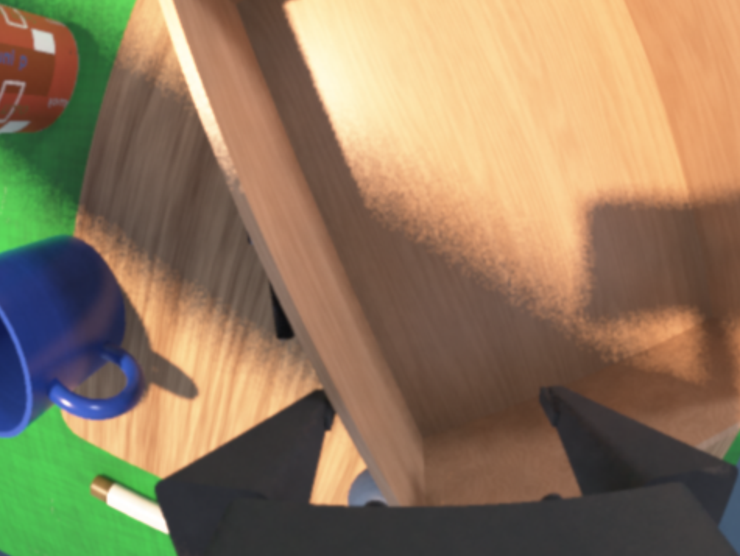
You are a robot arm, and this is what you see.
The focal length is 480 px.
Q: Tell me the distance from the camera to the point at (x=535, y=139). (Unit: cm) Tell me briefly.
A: Depth: 20.6 cm.
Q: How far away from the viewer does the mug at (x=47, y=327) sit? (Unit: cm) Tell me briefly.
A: Approximately 18.3 cm.
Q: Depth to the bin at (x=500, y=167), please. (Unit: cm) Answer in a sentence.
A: Its depth is about 21.1 cm.
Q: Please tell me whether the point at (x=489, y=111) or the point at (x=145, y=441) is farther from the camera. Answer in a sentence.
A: That would be the point at (x=145, y=441).
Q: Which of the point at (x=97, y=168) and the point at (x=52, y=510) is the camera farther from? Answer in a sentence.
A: It's the point at (x=52, y=510).
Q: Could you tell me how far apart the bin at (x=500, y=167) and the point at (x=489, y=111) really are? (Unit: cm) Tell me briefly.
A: Straight line: 2.7 cm.
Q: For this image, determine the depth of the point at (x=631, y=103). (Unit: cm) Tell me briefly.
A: Looks like 19.7 cm.
